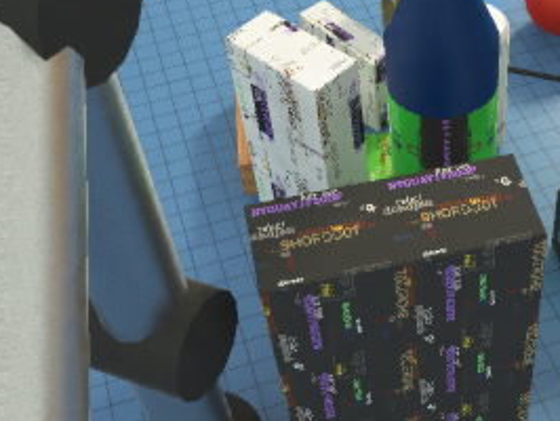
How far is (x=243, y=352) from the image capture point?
0.742 m

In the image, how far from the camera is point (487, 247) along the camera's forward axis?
1.673 feet

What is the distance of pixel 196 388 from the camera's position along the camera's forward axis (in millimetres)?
551

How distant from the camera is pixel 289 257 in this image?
522 millimetres

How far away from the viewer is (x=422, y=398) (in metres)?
0.608

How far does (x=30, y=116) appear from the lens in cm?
36.3
